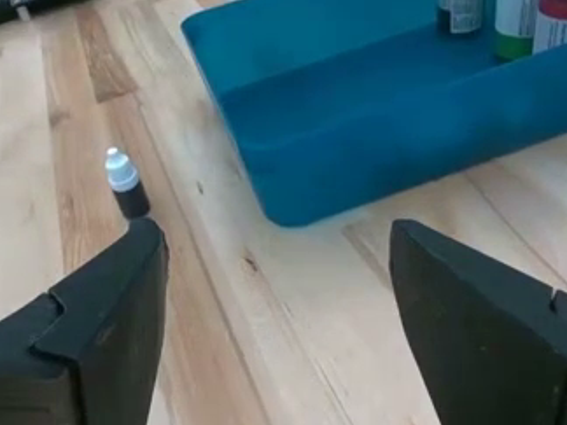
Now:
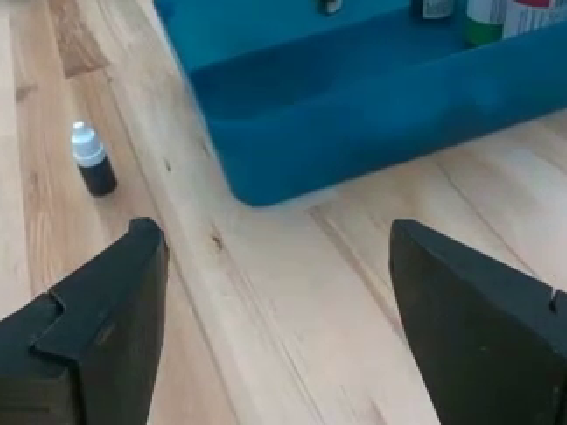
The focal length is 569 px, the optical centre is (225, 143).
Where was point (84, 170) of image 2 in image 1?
[118, 194]
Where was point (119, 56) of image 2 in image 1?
[149, 80]
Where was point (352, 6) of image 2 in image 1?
[379, 23]
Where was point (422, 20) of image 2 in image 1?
[450, 34]
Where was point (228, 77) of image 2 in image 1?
[257, 99]
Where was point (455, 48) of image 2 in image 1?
[485, 62]
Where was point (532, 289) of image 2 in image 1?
on the gripper
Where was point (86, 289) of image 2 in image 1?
on the gripper
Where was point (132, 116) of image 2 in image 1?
[163, 139]
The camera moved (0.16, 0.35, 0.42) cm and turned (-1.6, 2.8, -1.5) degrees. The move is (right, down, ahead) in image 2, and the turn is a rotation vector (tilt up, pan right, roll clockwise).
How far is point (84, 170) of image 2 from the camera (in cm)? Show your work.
In image 1: (118, 194)
Lens distortion: small
With the camera's turn undone = (118, 194) rotated by (1.6, -2.8, 1.5) degrees = (88, 175)
Shift in y = 175 − 170 = 5 px, too small to triangulate
Depth ≈ 34.2 cm
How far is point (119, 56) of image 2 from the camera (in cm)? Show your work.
In image 1: (149, 80)
Lens distortion: small
With the camera's turn undone = (149, 80) rotated by (1.6, -2.8, 1.5) degrees = (122, 61)
Shift in y = 61 − 56 = 5 px, too small to triangulate
Depth ≈ 49.5 cm
